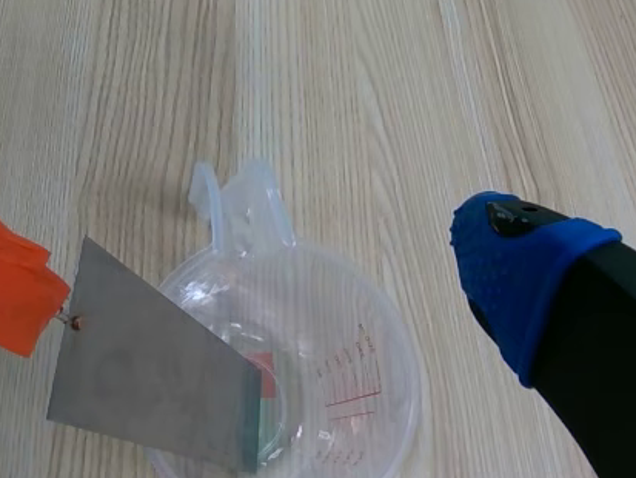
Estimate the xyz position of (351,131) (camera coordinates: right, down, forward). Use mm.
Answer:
(19, -61, 344)

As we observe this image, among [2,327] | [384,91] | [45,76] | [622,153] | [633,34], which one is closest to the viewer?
[2,327]

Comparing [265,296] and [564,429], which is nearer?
[265,296]

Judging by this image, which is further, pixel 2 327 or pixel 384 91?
pixel 384 91

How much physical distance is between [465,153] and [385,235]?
0.078 m

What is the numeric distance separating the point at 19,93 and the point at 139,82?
0.206 ft

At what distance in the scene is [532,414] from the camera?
30.6cm

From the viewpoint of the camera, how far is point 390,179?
13.30 inches

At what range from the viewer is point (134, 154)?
302mm

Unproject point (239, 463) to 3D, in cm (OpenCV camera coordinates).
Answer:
(-3.1, 8.8, 24.0)

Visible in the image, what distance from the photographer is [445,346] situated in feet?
1.010

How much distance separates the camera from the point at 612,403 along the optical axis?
3.32 inches

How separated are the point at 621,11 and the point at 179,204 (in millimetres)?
365

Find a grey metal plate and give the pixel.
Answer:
(148, 370)

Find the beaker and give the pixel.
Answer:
(378,449)

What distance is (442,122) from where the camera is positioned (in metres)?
0.364

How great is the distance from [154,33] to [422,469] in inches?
10.55

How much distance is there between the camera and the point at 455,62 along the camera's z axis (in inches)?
15.24

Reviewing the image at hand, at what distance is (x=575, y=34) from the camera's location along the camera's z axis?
0.427m
